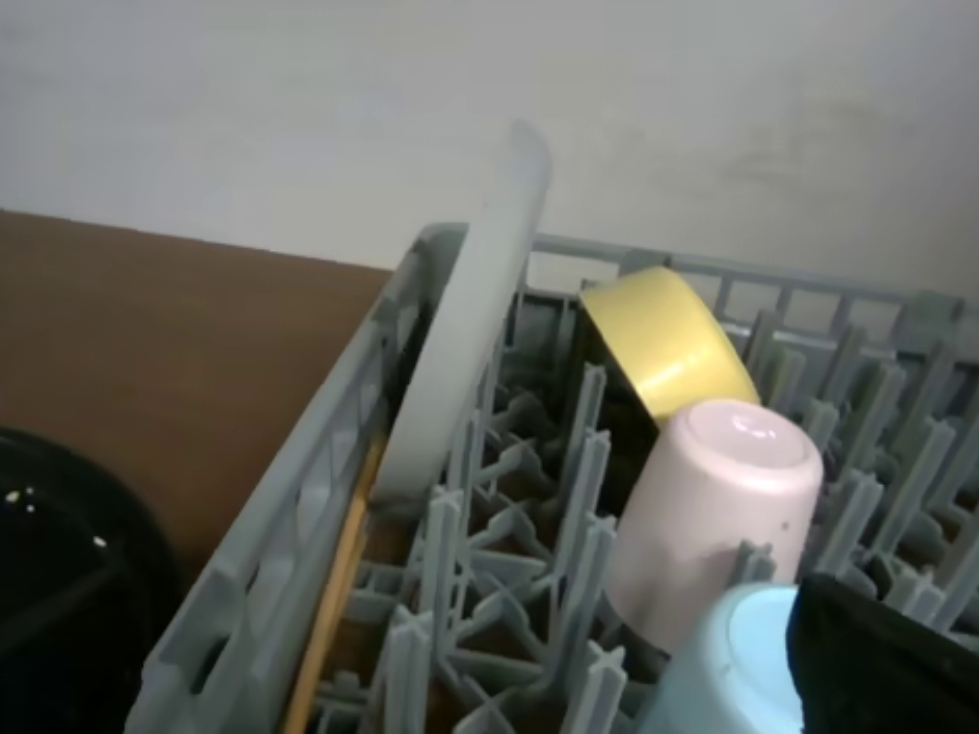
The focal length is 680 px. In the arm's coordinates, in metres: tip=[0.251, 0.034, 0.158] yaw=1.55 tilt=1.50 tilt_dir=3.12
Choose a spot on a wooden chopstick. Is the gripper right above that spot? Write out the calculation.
Wooden chopstick: pixel (341, 589)
Spot straight below the gripper: below the image
Error right in the image ≈ -0.037 m
Error up in the image ≈ 0.127 m
Image right, in the arm's axes = (cos(yaw), sin(yaw)) = (cos(1.55), sin(1.55)) = (0.021, 1.000)
Image up, in the arm's axes = (-sin(yaw), cos(yaw)) = (-1.000, 0.021)
Move = error right × image right + error up × image up = -0.037 × (0.021, 1.000) + 0.127 × (-1.000, 0.021) = (-0.128, -0.034) m
Goal = tip + move = (0.251, 0.034) + (-0.128, -0.034) = (0.123, 0.000) m
Distance to move = √((-0.128)² + (-0.034)²) = 0.132 m
Lined up (within 0.02 m)? 0.132 ≥ 0.02, so no
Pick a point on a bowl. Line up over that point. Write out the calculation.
Bowl: pixel (470, 298)
Spot straight below the gripper: below the image
Error right in the image ≈ 0.004 m
Error up in the image ≈ 0.158 m
Image right, in the arm's axes = (cos(yaw), sin(yaw)) = (cos(1.55), sin(1.55)) = (0.021, 1.000)
Image up, in the arm's axes = (-sin(yaw), cos(yaw)) = (-1.000, 0.021)
Move = error right × image right + error up × image up = 0.004 × (0.021, 1.000) + 0.158 × (-1.000, 0.021) = (-0.158, 0.007) m
Goal = tip + move = (0.251, 0.034) + (-0.158, 0.007) = (0.093, 0.041) m
Distance to move = √((-0.158)² + 0.007²) = 0.158 m
Lined up to begin with (within 0.02 m)? 0.158 ≥ 0.02, so no
